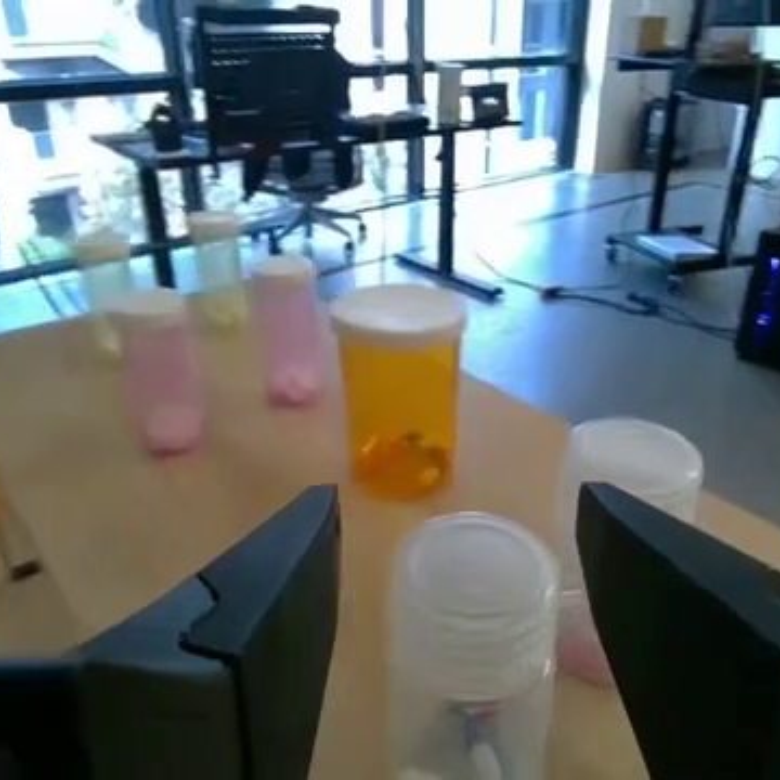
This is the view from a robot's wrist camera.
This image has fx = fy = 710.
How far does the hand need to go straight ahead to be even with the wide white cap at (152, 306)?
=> approximately 14.9 cm
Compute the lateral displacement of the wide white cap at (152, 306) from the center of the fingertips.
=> left 10.0 cm
